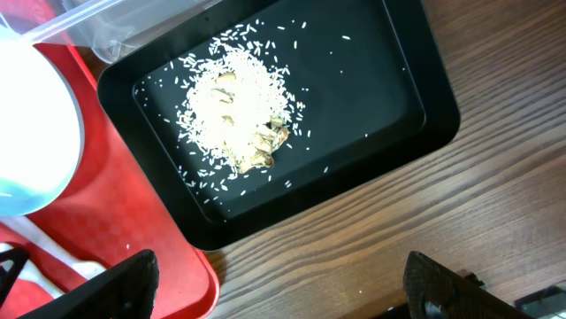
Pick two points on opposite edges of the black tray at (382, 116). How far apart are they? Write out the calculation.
Actual size ≈ 27.1 cm
Edges: (139, 162), (429, 29)
Apparent size = √((429 − 139)² + (162 − 29)²) = 319 px
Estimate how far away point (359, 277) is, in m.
0.32
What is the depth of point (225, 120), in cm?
27.3
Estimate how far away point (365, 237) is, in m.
0.31
